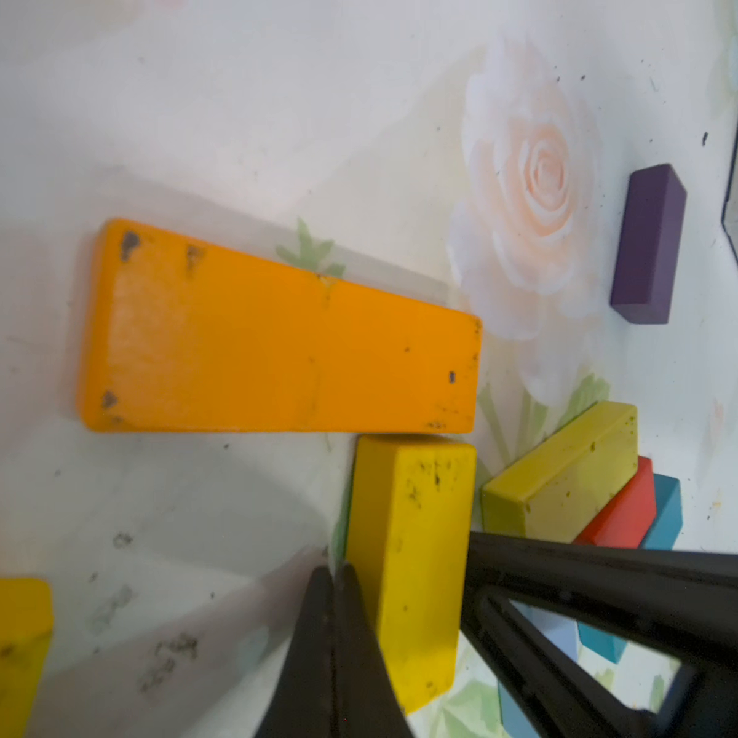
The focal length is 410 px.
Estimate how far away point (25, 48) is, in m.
0.060
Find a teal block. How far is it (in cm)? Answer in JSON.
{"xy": [663, 511], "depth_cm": 20.0}
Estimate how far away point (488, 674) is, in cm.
14.3
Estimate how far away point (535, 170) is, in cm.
14.3
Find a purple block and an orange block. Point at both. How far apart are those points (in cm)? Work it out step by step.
Purple block: at (649, 245), depth: about 17.8 cm
Orange block: at (272, 332), depth: about 7.0 cm
Gap in the image plane: about 15.1 cm
Depth gap = 17.8 - 7.0 = 10.8 cm
Distance = sqrt(gap in the image plane^2 + depth gap^2) = sqrt(15.1^2 + 10.8^2) = 18.6 cm
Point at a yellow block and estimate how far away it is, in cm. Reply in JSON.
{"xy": [404, 562], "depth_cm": 9.2}
